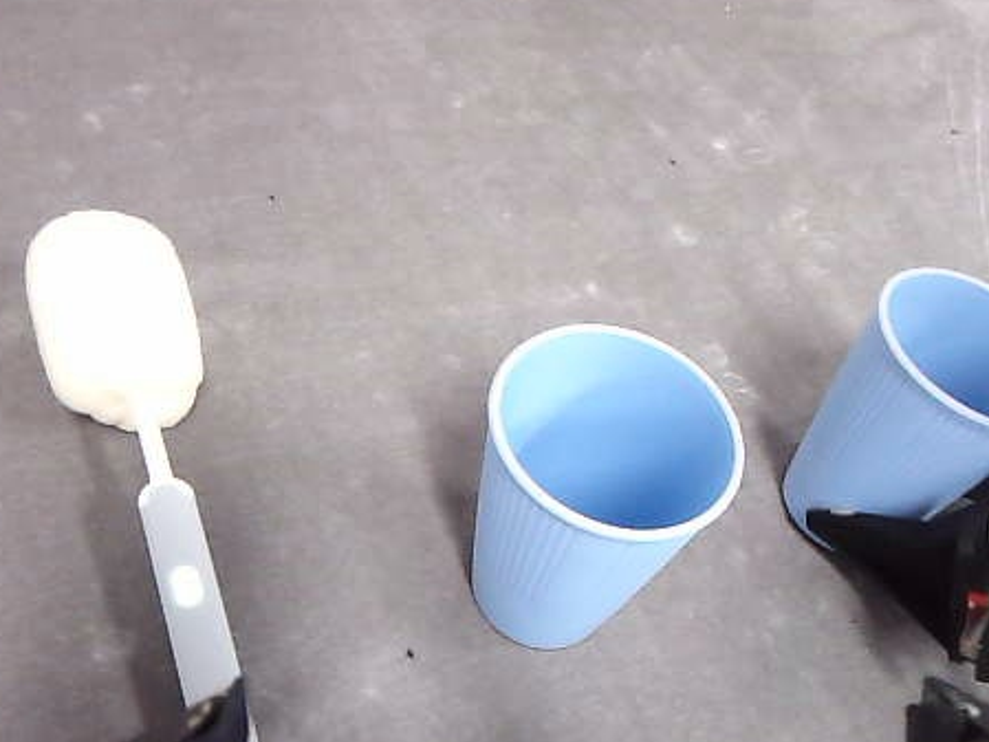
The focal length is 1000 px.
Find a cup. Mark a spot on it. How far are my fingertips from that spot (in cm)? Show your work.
Where the fingertips would meet: at (582, 716), depth ≈ 13.3 cm
Cup: at (613, 452), depth ≈ 37.6 cm
Forward = object depth - fingertip depth = 37.6 - 13.3 = 24.3 cm
Right of the fingertips ≈ 1.2 cm
Down from the fingertips ≈ -5.0 cm
Distance = √(forward² + right² + down²) = √(24.3² + 1.2² + (-5.0)²) = 24.8 cm
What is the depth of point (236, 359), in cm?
41.9
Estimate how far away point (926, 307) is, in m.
0.399
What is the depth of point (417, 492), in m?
0.408
